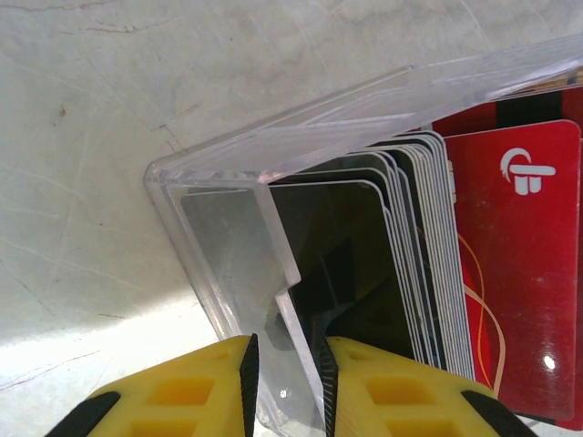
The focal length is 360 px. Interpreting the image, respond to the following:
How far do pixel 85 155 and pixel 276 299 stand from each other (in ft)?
0.198

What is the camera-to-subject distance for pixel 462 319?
3.07 inches

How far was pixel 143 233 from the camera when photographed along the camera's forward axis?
0.100 m

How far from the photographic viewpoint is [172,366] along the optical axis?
0.071 metres

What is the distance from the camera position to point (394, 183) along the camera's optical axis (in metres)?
0.062

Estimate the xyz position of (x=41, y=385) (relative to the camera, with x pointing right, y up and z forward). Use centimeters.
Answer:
(-6.9, -4.7, 9.9)

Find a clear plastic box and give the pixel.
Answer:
[346,118]

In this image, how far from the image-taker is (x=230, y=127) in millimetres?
103

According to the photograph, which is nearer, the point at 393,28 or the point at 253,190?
the point at 253,190

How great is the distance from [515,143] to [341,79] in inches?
2.35

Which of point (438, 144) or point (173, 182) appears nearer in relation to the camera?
point (438, 144)

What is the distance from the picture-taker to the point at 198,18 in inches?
3.64

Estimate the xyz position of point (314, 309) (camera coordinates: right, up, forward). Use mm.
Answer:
(6, -20, 79)

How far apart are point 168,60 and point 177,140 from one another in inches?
0.81

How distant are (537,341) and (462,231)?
0.036 metres

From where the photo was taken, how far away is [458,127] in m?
0.076

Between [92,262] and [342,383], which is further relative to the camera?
[92,262]

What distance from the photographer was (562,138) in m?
0.066
